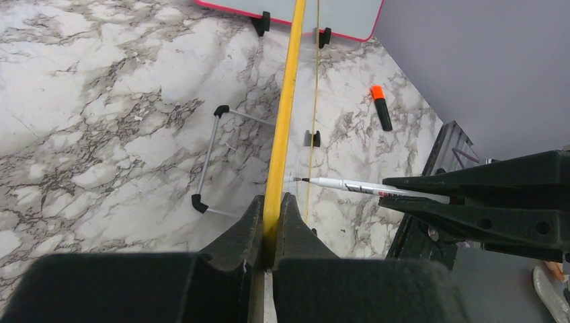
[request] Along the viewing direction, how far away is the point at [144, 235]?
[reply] roughly 30.5 centimetres
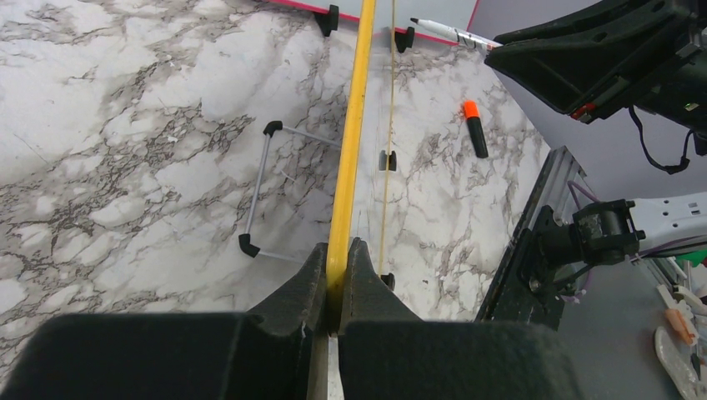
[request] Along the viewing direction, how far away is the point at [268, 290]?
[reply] roughly 34.5 centimetres
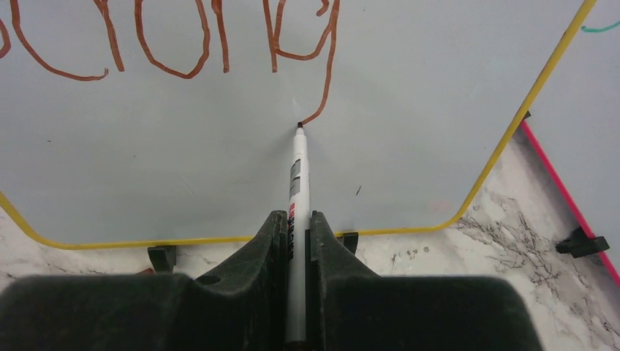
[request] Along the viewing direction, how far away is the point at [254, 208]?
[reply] roughly 24.3 centimetres
